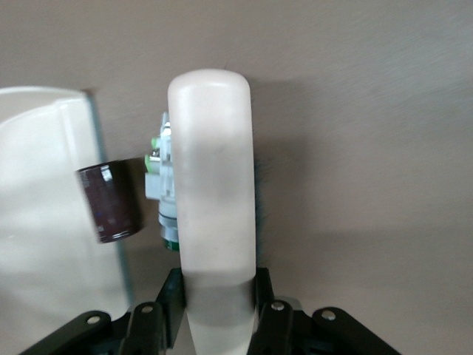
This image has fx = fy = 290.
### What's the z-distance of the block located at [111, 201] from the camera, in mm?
178 millimeters

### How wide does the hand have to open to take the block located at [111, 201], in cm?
2.9 centimeters

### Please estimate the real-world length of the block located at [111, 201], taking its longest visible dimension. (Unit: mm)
50 millimeters

